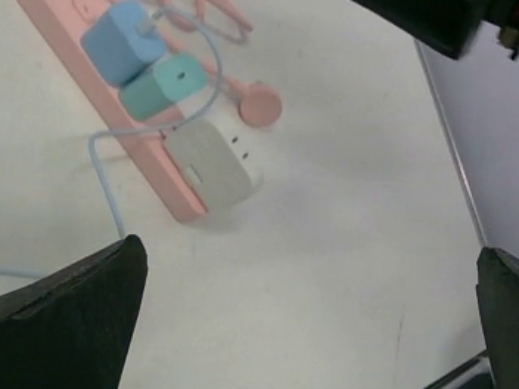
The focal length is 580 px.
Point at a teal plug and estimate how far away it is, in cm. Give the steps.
Pixel: (173, 80)
Edge pixels: (124, 106), (201, 64)
Size in the image = √((201 - 124)² + (106 - 64)²) = 88 px
Real size ≈ 6.1 cm
Distance = focal length × real size / size in the image = 580 × 6.1 / 88 = 40.2 cm
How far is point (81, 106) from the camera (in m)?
0.404
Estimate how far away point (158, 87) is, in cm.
37.5
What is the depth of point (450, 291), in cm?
69.4
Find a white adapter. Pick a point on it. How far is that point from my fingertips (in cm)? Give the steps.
Where the fingertips would meet: pixel (309, 256), depth ≈ 14.9 cm
White adapter: pixel (208, 148), depth ≈ 39.0 cm
Ahead = object depth - fingertip depth = 39.0 - 14.9 = 24.1 cm
Right of the fingertips ≈ -7.8 cm
Down from the fingertips ≈ -4.5 cm
Distance = √(ahead² + right² + down²) = √(24.1² + (-7.8)² + (-4.5)²) = 25.7 cm
